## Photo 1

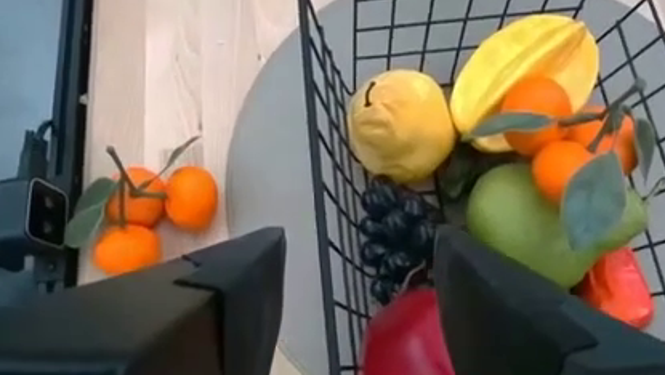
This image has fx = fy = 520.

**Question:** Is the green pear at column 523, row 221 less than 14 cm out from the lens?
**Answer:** No.

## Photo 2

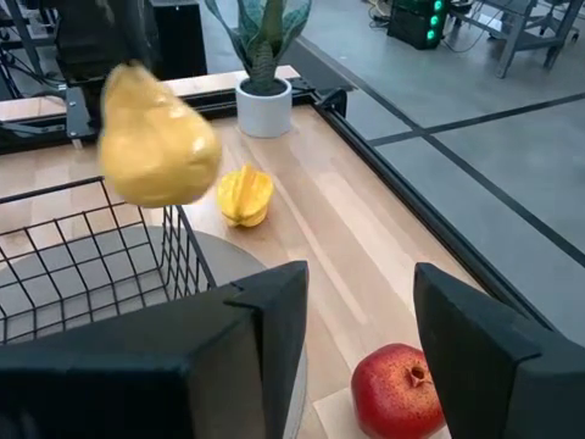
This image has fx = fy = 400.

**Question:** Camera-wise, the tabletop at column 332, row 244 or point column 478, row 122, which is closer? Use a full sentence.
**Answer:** Between the tabletop at column 332, row 244 and point column 478, row 122, the one more in the foreground is the tabletop at column 332, row 244.

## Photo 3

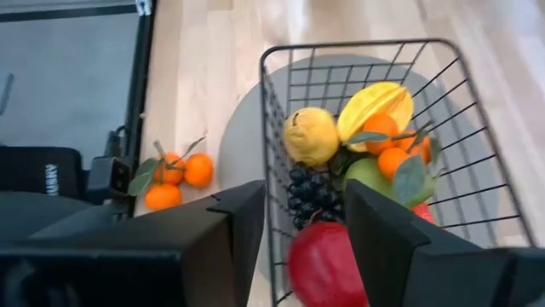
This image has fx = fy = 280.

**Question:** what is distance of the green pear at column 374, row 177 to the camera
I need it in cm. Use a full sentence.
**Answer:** The photo places the green pear at column 374, row 177 at a depth of 29.1 cm.

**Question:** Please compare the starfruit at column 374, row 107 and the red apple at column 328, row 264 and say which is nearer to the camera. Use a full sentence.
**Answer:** Between the red apple at column 328, row 264 and the starfruit at column 374, row 107, the nearer to the camera turns out to be the red apple.

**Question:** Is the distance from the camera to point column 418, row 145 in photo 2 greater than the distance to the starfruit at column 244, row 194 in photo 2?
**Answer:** Yes.

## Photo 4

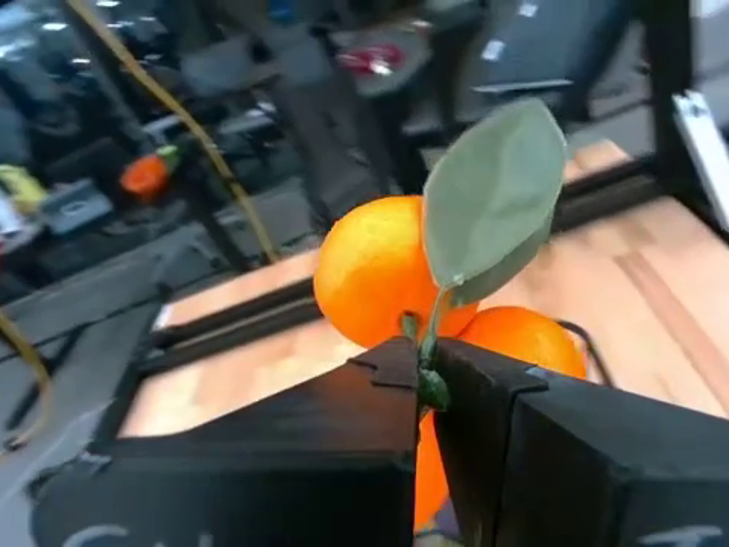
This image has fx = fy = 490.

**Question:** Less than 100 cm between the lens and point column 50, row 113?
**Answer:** No.

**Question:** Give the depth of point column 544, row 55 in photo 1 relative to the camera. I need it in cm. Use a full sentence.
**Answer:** Looking through the camera, point column 544, row 55 in photo 1 is about 31.4 cm away.

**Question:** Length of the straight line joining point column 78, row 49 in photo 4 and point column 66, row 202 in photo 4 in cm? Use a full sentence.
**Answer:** The Euclidean distance from point column 78, row 49 in photo 4 to point column 66, row 202 in photo 4 measures 143.6 cm.

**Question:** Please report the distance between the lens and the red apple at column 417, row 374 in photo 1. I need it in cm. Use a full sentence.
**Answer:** In camera coordinates, the red apple at column 417, row 374 in photo 1 has a depth of 21.4 cm.

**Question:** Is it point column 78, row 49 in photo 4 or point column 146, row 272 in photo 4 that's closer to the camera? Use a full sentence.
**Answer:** Between point column 78, row 49 in photo 4 and point column 146, row 272 in photo 4, the lens is nearest to point column 78, row 49 in photo 4.

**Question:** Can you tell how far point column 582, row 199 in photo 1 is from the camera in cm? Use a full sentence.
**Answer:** Point column 582, row 199 in photo 1 appears at a camera distance of 24.8 cm.

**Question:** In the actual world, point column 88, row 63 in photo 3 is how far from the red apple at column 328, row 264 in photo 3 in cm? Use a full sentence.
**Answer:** The straight-line distance between point column 88, row 63 in photo 3 and the red apple at column 328, row 264 in photo 3 is 164.4 cm.

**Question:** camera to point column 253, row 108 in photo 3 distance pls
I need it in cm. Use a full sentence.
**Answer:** From the lens, point column 253, row 108 in photo 3 is about 41.1 cm away.

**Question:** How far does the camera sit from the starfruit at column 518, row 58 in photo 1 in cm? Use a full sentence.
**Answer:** The distance from the camera to the starfruit at column 518, row 58 in photo 1 is 31.7 cm.

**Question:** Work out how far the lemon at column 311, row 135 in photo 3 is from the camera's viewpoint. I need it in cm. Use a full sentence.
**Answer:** The camera sees the lemon at column 311, row 135 in photo 3 at a depth of 31.3 cm.

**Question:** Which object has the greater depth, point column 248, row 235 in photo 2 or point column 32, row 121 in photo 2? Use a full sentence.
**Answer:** Given point column 248, row 235 in photo 2 and point column 32, row 121 in photo 2, the farther one from the lens is point column 32, row 121 in photo 2.

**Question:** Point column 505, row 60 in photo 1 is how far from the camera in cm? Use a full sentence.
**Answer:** Along the camera's viewing axis, point column 505, row 60 in photo 1 is 32.0 cm out.

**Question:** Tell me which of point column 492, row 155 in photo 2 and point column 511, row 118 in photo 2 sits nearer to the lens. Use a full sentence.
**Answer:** Comparing point column 492, row 155 in photo 2 with point column 511, row 118 in photo 2, the nearer to the camera is point column 492, row 155 in photo 2.

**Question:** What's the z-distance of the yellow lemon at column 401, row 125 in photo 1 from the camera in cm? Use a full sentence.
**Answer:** Along the camera's viewing axis, the yellow lemon at column 401, row 125 in photo 1 is 30.9 cm out.

